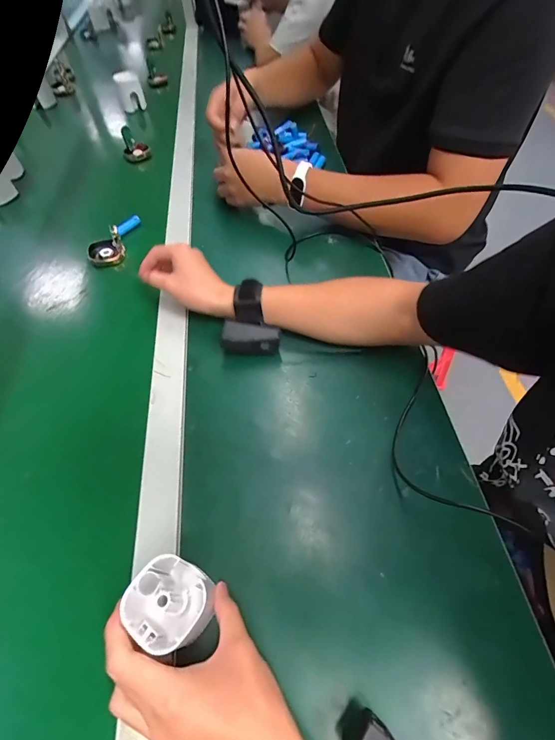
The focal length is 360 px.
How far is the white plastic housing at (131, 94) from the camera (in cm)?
88.7
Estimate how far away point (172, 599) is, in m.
0.253
